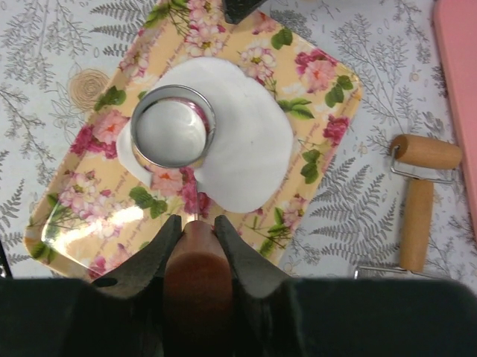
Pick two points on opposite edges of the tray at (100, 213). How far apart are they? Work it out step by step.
True span ≈ 21.9 cm
Edges: (89, 105), (301, 216)
Apparent span = √((301 − 89)² + (216 − 105)²) = 239 px
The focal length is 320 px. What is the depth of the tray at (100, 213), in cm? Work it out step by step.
Depth = focal length × true span / apparent span = 320 × 21.9 / 239 = 29.3 cm
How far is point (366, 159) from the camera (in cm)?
33.2
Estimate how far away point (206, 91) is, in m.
0.298
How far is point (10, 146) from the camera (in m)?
0.285
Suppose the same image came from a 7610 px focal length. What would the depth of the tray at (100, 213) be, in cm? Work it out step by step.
Depth = focal length × true span / apparent span = 7610 × 21.9 / 239 = 697.3 cm
